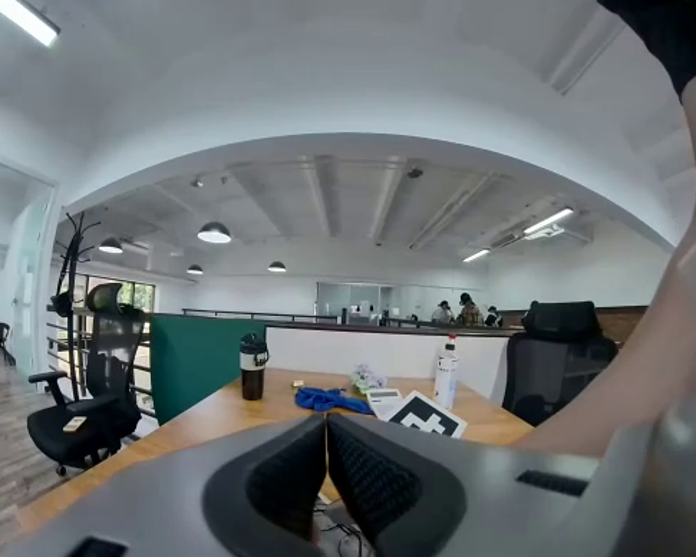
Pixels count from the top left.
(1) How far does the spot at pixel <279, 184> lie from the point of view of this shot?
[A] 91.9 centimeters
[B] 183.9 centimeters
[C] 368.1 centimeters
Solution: C
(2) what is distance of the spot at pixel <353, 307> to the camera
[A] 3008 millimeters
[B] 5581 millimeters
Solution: B
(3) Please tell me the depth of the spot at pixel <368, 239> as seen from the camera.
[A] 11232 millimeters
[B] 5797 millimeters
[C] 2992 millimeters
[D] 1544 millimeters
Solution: B
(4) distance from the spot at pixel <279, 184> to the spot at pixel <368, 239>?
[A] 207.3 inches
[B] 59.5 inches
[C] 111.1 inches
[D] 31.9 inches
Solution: C
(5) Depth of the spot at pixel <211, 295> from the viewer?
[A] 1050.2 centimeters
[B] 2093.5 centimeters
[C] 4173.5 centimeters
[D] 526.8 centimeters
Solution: D
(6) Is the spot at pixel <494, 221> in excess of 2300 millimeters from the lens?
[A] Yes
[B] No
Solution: A
